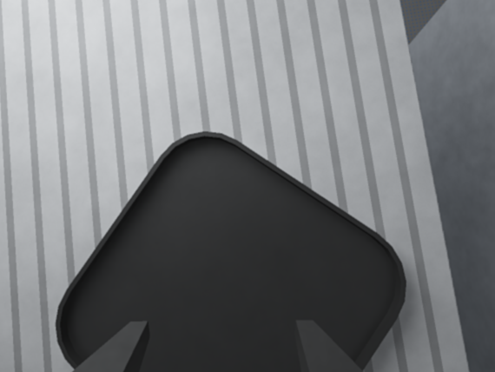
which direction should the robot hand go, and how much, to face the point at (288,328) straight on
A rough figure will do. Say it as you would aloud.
right by six centimetres / down by fourteen centimetres

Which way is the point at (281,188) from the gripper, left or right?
right

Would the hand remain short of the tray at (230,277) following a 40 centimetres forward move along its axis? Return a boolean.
false

